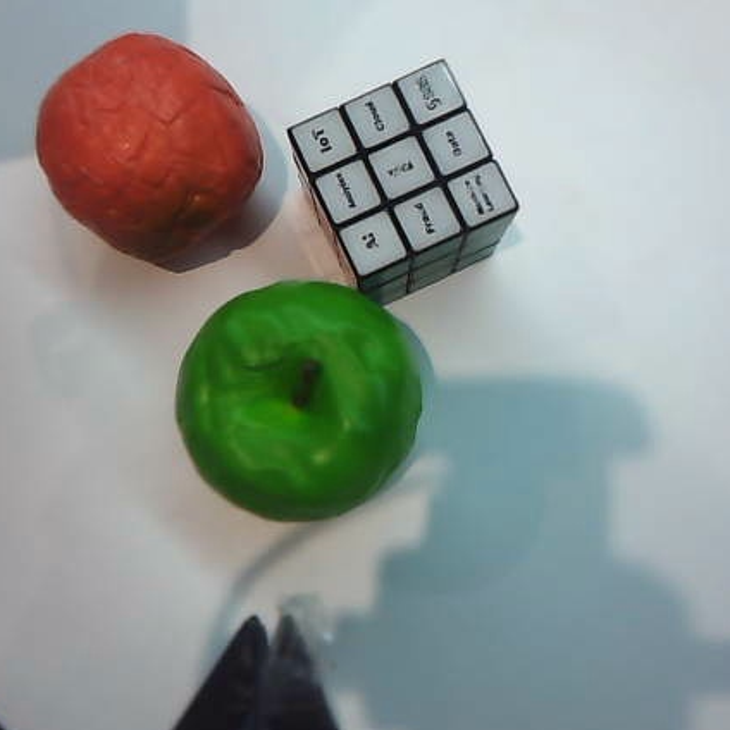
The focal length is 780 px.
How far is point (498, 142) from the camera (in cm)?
31.1
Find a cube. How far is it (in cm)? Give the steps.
Pixel: (402, 178)
Endpoints: (322, 226), (485, 144)
Size in the image = sqrt((485 - 322)^2 + (226 - 144)^2) = 182 px
True size ≈ 5.8 cm
Distance = focal length * true size / size in the image = 780 * 5.8 / 182 = 24.9 cm
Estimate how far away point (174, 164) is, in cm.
24.6
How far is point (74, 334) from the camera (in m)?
0.30
